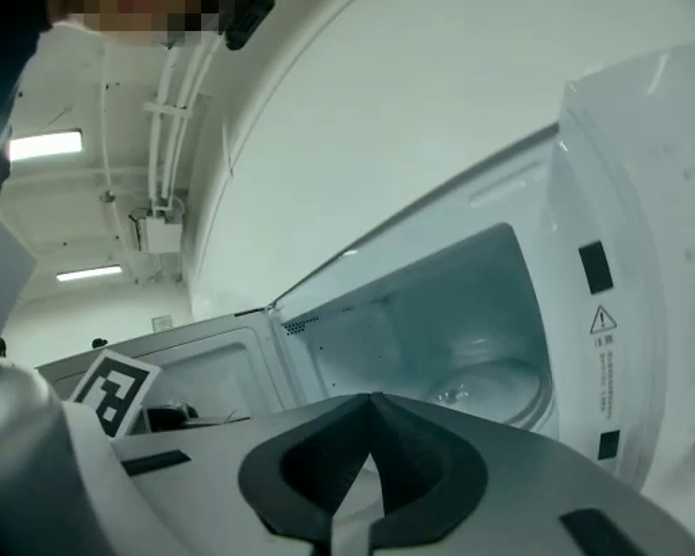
Please tell me the depth of the turntable plate as seen from the camera. In m, please. Round it. Format: JSON Answer: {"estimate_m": 0.20}
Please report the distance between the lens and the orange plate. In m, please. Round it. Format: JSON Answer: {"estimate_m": null}
